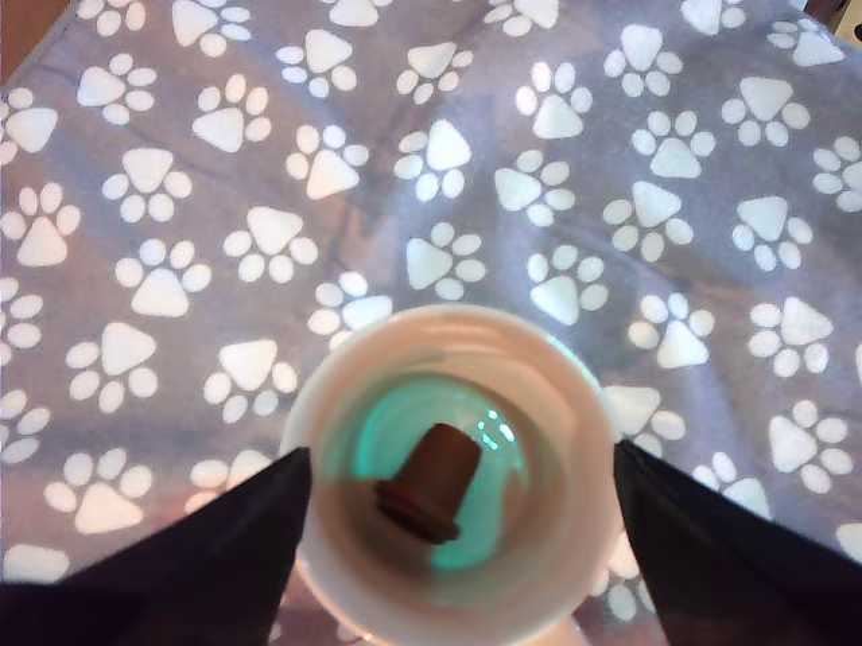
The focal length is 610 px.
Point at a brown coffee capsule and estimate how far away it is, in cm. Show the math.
Position in the image: (428, 481)
Endpoints: (400, 526), (478, 446)
Size in the image = sqrt((478 - 400)**2 + (526 - 446)**2) = 112 px
True size ~ 3.6 cm
Distance = focal length * true size / size in the image = 610 * 3.6 / 112 = 19.6 cm
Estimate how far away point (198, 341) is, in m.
0.226
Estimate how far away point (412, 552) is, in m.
0.185
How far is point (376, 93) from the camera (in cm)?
25.1
